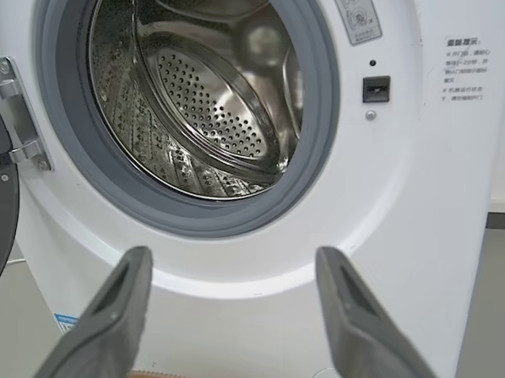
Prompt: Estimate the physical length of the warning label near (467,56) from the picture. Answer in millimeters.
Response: 46mm

